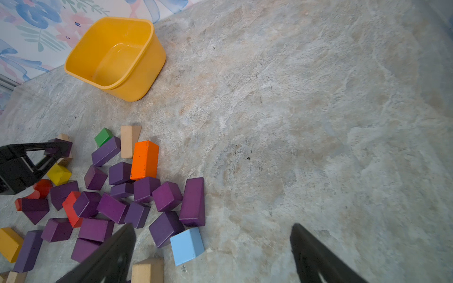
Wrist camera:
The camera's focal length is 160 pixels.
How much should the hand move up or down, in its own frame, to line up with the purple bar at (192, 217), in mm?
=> 111mm down
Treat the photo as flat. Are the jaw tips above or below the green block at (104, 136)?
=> below
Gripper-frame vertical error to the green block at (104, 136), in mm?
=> 64mm down
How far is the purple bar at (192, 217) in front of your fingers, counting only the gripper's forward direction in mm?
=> 101mm
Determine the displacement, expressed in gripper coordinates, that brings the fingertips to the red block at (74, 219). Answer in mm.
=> 277mm left / 178mm down / 149mm forward
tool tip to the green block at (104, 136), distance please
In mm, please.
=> 373mm
